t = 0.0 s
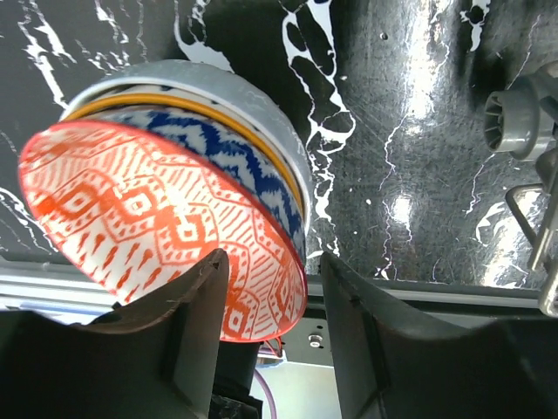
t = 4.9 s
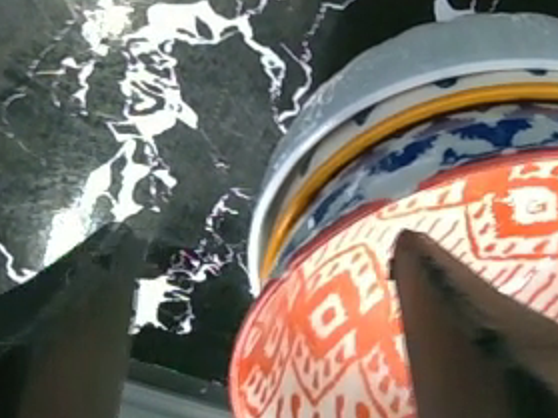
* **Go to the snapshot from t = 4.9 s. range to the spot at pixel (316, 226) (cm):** 15.1
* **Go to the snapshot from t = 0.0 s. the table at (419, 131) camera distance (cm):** 18.5
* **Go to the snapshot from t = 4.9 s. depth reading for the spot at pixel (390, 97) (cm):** 15.9
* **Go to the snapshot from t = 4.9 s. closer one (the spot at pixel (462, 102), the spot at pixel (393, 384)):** spot at pixel (462, 102)
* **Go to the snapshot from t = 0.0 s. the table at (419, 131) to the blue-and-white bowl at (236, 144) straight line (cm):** 11.8
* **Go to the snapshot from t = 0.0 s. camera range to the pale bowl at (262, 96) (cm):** 14.2
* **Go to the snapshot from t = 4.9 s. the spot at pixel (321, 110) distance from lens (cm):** 17.3
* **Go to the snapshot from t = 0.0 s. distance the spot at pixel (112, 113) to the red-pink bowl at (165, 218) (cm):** 7.4
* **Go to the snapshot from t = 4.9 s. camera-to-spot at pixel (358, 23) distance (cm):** 21.6
